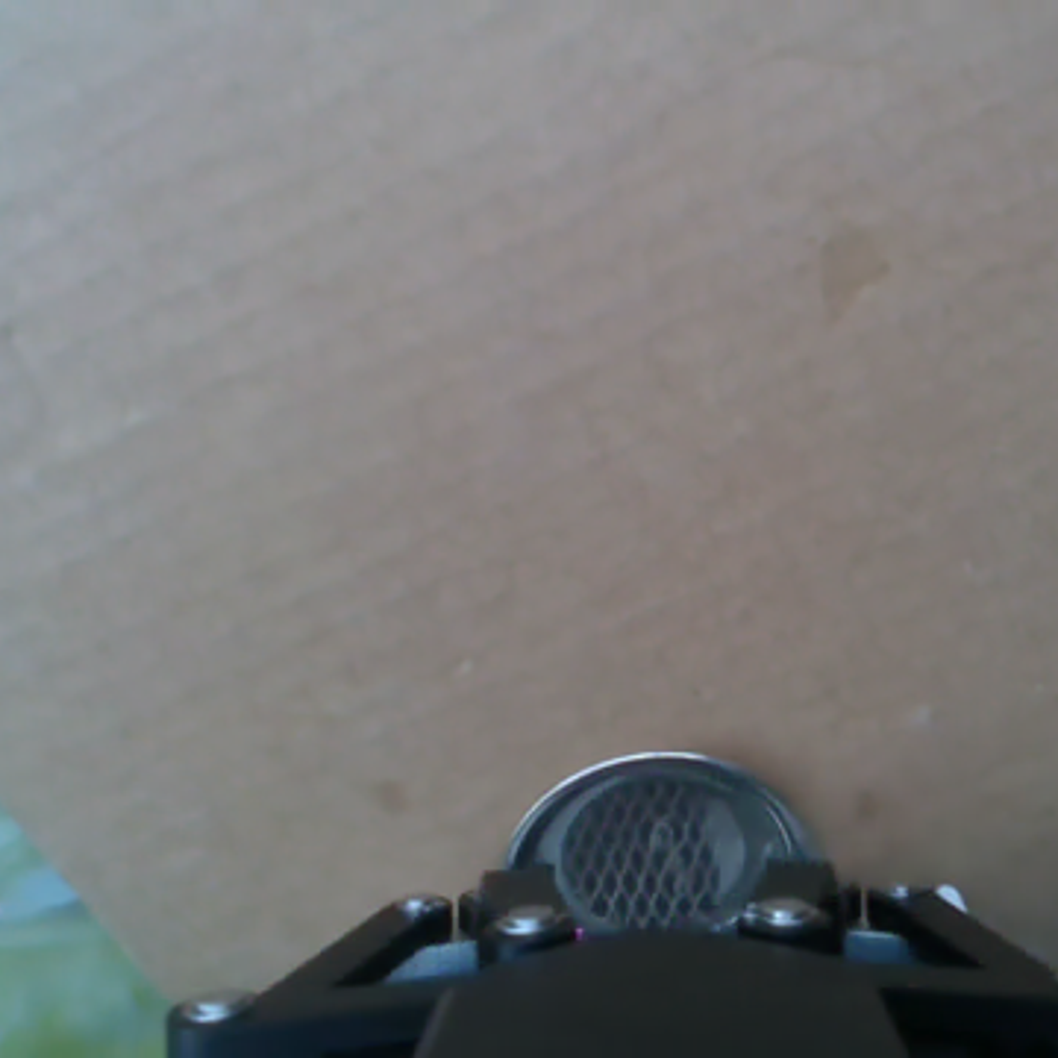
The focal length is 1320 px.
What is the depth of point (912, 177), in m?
0.216
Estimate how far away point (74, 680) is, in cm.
24.2
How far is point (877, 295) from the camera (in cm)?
22.3
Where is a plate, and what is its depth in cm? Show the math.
Pixel: (656, 833)
Edges: (512, 845), (805, 836)
Apparent size = sqrt((805 - 512)**2 + (845 - 836)**2) = 293 px
Real size ~ 5.7 cm
Distance from the camera = focal length * real size / apparent size = 1320 * 5.7 / 293 = 25.7 cm
